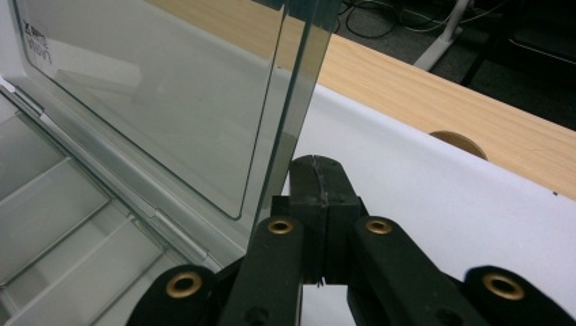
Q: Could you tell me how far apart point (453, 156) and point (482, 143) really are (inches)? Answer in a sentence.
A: Measured in 3D, the distance from point (453, 156) to point (482, 143) is 2.5 inches.
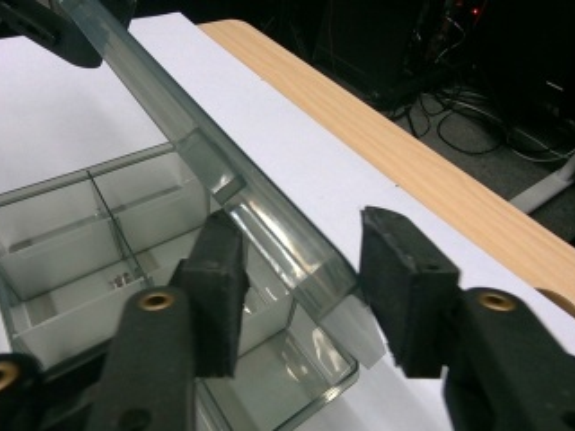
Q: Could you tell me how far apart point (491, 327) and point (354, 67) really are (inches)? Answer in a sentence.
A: Measured in 3D, the distance from point (491, 327) to point (354, 67) is 63.7 inches.
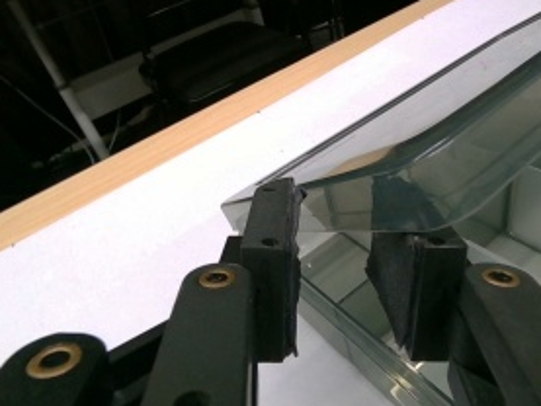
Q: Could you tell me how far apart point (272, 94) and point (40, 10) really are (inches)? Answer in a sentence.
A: Measured in 3D, the distance from point (272, 94) to point (40, 10) is 47.2 inches.
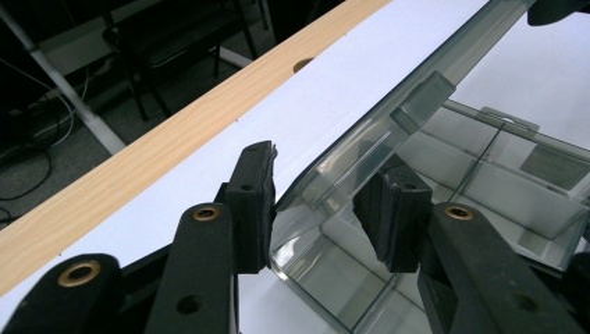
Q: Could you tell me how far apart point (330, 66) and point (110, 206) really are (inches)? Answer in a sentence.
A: Measured in 3D, the distance from point (330, 66) to point (110, 206) is 11.3 inches.
